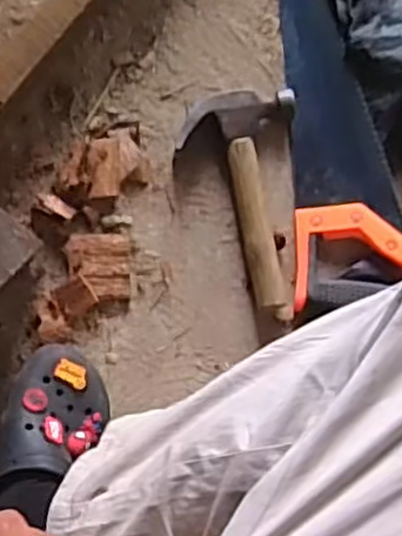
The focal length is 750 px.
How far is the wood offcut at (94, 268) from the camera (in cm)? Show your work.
Opposite edges: (66, 264), (134, 264)
Real span ≈ 6.8 cm
Span in the image = 134 − 66 = 68 px
Depth = focal length × real span / span in the image = 750 × 6.8 / 68 = 75.0 cm
